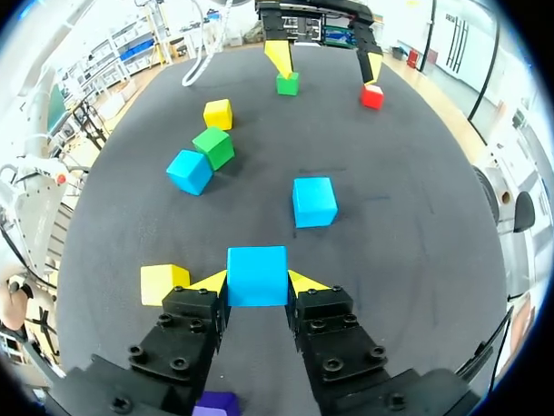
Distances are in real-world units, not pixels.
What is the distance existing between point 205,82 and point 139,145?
19.1cm

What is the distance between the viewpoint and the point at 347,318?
0.204ft

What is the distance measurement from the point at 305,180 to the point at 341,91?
0.233m

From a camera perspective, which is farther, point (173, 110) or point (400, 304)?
point (173, 110)

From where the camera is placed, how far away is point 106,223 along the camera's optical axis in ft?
0.538

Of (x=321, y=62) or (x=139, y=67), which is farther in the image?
(x=139, y=67)

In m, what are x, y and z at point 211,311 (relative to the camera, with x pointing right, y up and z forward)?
(-0.024, -0.038, 0.061)

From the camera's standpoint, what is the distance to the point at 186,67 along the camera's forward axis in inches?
14.61

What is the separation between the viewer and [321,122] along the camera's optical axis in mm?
228

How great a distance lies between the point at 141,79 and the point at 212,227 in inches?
161.94

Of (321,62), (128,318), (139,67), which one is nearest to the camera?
(128,318)

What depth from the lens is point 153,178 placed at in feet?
0.630

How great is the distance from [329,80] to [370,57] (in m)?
0.177

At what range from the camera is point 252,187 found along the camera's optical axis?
182 millimetres

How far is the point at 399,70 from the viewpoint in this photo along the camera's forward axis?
2.174 metres

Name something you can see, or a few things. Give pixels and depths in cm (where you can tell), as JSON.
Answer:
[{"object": "yellow cube", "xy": [163, 284], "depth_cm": 11.0}, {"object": "purple cube", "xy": [214, 408]}, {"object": "green cube", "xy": [212, 147], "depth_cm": 17.0}, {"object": "held blue cube", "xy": [256, 275], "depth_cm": 8.7}]

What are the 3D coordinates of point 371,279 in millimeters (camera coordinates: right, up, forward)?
(80, -60, 139)

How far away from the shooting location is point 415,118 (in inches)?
9.69
